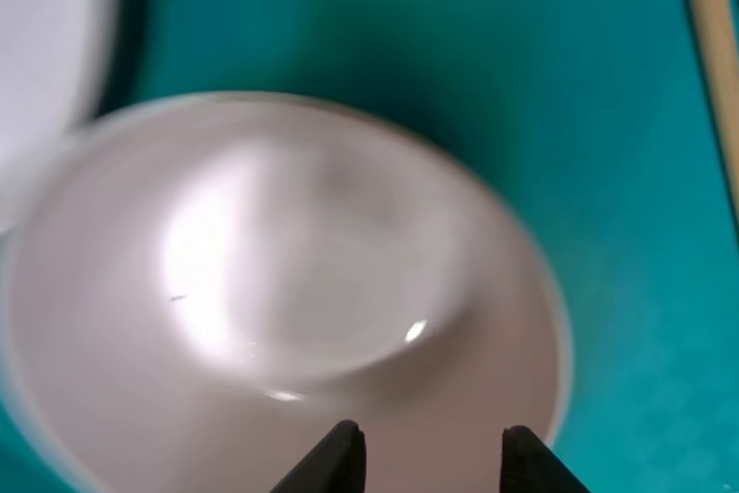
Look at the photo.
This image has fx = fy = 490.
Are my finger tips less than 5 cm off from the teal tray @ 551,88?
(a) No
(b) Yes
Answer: a
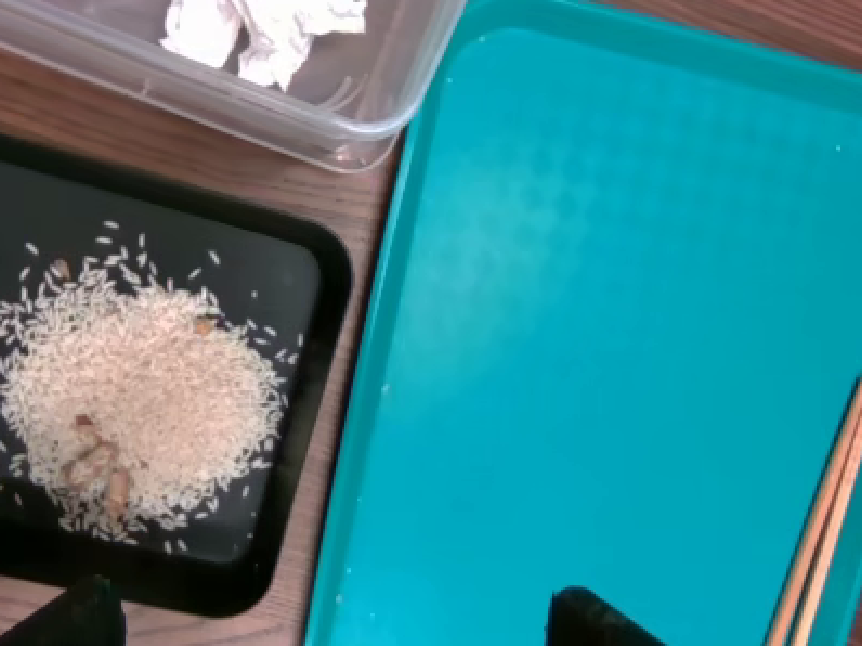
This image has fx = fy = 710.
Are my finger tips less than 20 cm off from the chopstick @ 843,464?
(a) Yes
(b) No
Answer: b
